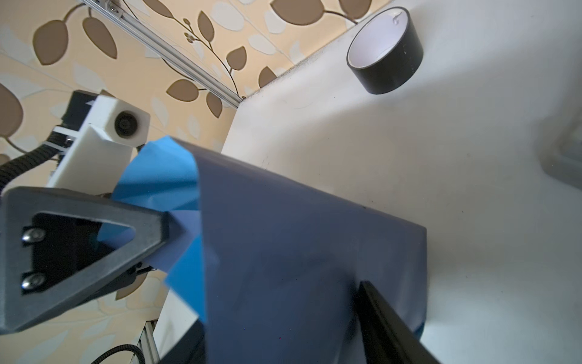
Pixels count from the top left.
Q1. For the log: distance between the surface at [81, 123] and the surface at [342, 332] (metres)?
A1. approx 0.22 m

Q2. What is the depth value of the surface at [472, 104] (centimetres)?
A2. Close to 20 cm.

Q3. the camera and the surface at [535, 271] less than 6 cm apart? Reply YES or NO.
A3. NO

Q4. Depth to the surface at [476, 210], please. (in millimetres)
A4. Maybe 168 mm.

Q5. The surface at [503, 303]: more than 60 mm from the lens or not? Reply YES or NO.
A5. YES

